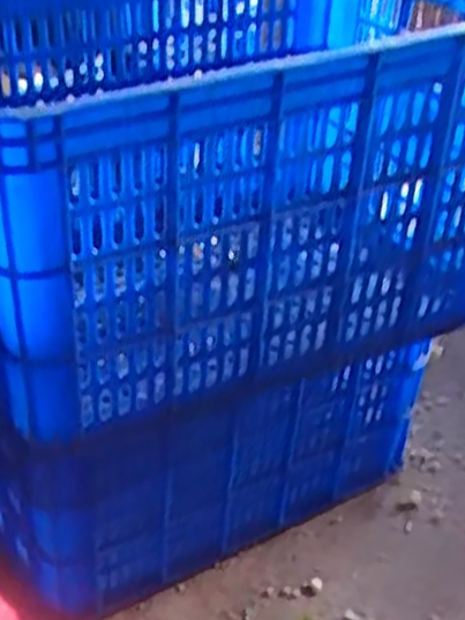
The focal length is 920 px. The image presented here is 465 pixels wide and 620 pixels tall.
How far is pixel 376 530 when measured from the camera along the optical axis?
106.6cm

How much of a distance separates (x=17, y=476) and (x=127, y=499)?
0.382ft

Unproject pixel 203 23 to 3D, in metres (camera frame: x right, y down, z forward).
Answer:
(-0.034, -0.306, 1.070)

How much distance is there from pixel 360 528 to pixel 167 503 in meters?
0.281

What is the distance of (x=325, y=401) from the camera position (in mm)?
1044

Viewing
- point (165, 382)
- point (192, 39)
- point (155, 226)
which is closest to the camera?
point (155, 226)

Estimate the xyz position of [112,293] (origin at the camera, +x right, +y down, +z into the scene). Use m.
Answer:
(-0.090, -0.011, 0.694)

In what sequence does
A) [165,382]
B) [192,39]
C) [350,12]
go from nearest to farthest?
[165,382] → [192,39] → [350,12]

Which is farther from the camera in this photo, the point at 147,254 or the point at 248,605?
the point at 248,605

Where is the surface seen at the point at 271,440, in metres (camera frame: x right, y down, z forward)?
(0.043, 0.142, 1.007)

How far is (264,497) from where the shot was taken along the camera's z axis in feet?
3.366

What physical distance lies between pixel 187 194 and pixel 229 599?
0.476 meters

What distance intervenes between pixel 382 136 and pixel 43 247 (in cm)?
31.8

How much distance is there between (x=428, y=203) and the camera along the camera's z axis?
0.886 m

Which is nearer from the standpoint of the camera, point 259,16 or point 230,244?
point 230,244

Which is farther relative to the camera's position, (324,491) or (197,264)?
(324,491)

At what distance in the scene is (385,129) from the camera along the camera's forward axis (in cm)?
80.3

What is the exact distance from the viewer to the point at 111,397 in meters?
0.746

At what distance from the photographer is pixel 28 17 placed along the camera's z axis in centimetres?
92.3

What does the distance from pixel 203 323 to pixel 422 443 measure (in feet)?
1.803

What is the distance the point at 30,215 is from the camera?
2.052ft

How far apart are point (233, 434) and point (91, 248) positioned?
13.04 inches

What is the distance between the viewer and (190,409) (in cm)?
82.0
